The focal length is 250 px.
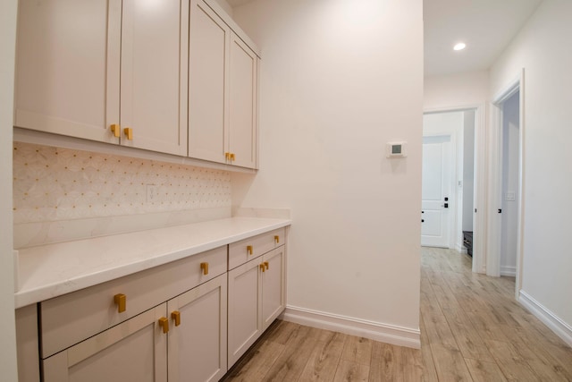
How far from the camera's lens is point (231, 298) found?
4.64 feet

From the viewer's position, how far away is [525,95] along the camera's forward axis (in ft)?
8.24

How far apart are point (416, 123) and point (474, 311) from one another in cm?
192

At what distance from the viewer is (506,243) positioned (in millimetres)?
3430

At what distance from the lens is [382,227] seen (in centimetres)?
191

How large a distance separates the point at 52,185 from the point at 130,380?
903 millimetres

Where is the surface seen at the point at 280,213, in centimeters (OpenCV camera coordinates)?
(-5, 20, 220)

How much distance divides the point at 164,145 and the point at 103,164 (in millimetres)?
333

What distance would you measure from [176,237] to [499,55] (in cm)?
420

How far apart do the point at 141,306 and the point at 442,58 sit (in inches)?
160

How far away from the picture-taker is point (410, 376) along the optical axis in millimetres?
1510

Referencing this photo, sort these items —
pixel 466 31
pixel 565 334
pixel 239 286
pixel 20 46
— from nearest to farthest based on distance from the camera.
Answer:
pixel 20 46 < pixel 239 286 < pixel 565 334 < pixel 466 31

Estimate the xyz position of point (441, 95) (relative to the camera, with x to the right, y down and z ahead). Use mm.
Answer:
(2269, -1391, 3598)

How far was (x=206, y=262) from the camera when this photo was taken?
1210 mm

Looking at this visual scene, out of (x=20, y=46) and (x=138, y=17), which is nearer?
(x=20, y=46)

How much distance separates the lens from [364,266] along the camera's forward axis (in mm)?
1955

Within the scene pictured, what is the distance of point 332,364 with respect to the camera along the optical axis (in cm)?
161

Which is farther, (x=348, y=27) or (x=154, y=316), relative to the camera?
(x=348, y=27)

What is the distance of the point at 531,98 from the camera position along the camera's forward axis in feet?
7.88

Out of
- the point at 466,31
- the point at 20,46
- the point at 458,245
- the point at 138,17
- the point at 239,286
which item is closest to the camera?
the point at 20,46

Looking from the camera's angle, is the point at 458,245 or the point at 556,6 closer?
the point at 556,6

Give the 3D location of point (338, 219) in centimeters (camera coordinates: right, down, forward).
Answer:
(43, 24, 203)

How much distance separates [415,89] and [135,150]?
188 centimetres
